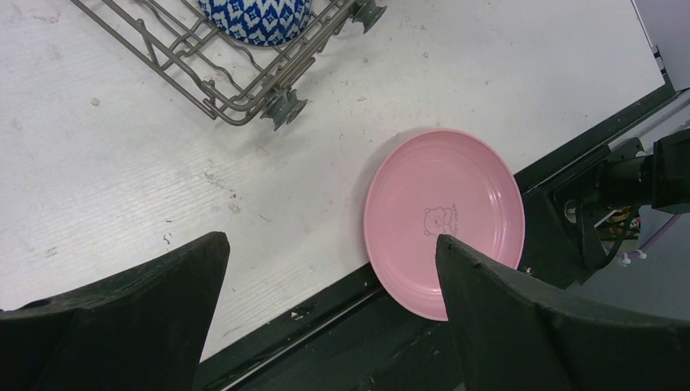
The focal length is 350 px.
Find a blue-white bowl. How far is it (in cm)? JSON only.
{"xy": [262, 22], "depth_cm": 31.3}
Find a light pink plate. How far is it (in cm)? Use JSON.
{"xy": [444, 191], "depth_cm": 39.5}
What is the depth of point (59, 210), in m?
0.280
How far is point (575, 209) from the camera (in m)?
0.460
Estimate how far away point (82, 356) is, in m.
0.067
